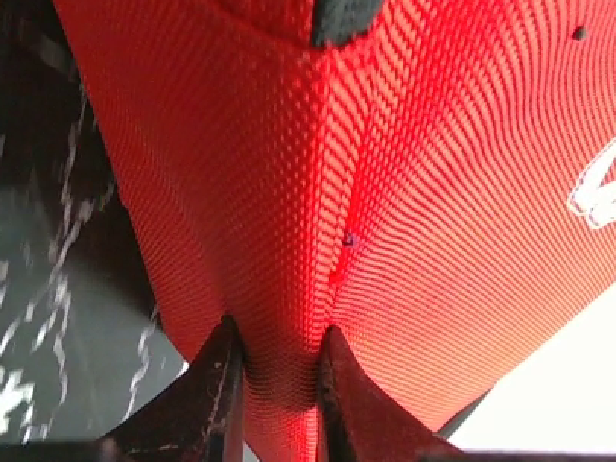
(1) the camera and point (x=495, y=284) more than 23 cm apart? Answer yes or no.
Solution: no
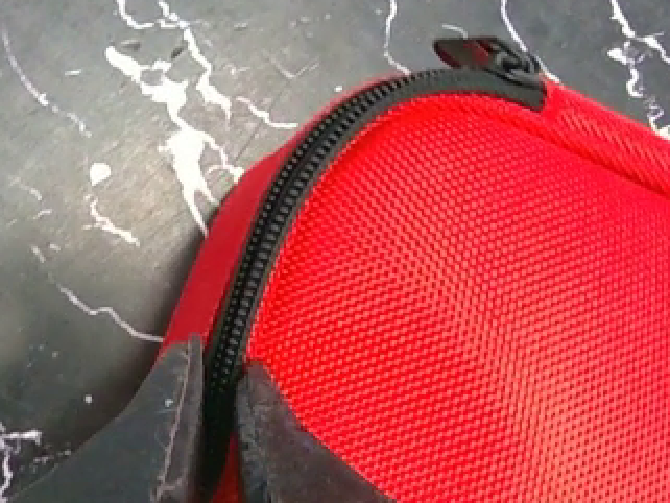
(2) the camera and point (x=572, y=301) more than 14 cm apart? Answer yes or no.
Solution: yes
